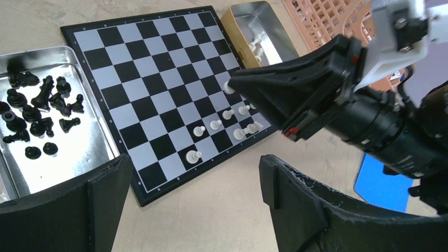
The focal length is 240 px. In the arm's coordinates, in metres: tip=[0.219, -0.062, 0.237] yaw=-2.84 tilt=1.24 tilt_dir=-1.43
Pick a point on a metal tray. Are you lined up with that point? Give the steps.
Metal tray: pixel (86, 146)
Spot straight below the gripper: (139, 189)
Gap right in the image ~ -0.074 m
Gap up in the image ~ 0.054 m
Image right, in the arm's axes = (cos(yaw), sin(yaw)) = (cos(-2.84), sin(-2.84)) = (-0.955, -0.297)
Image up, in the arm's axes = (-sin(yaw), cos(yaw)) = (0.297, -0.955)
Move = gap right * image right + gap up * image up = -0.074 * (-0.955, -0.297) + 0.054 * (0.297, -0.955) = (0.087, -0.030) m
Target = tip + move = (0.219, -0.062) + (0.087, -0.030) = (0.306, -0.092) m
Distance to move = sqrt(0.087**2 + (-0.030)**2) = 0.092 m
Lined up (within 0.02 m)? 0.092 >= 0.02, so no
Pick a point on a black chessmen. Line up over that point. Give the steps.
Black chessmen: pixel (16, 98)
Spot straight below the gripper: (139, 189)
Gap right in the image ~ -0.161 m
Gap up in the image ~ 0.101 m
Image right, in the arm's axes = (cos(yaw), sin(yaw)) = (cos(-2.84), sin(-2.84)) = (-0.955, -0.297)
Image up, in the arm's axes = (-sin(yaw), cos(yaw)) = (0.297, -0.955)
Move = gap right * image right + gap up * image up = -0.161 * (-0.955, -0.297) + 0.101 * (0.297, -0.955) = (0.184, -0.049) m
Target = tip + move = (0.219, -0.062) + (0.184, -0.049) = (0.403, -0.111) m
Distance to move = sqrt(0.184**2 + (-0.049)**2) = 0.190 m
Already lined up (within 0.02 m)? 0.190 >= 0.02, so no
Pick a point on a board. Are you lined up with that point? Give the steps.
Board: pixel (160, 60)
Spot straight below the gripper: (139, 189)
Gap right in the image ~ 0.011 m
Gap up in the image ~ 0.204 m
Image right, in the arm's axes = (cos(yaw), sin(yaw)) = (cos(-2.84), sin(-2.84)) = (-0.955, -0.297)
Image up, in the arm's axes = (-sin(yaw), cos(yaw)) = (0.297, -0.955)
Move = gap right * image right + gap up * image up = 0.011 * (-0.955, -0.297) + 0.204 * (0.297, -0.955) = (0.050, -0.198) m
Target = tip + move = (0.219, -0.062) + (0.050, -0.198) = (0.269, -0.260) m
Distance to move = sqrt(0.050**2 + (-0.198)**2) = 0.204 m
Lined up (within 0.02 m)? 0.204 >= 0.02, so no
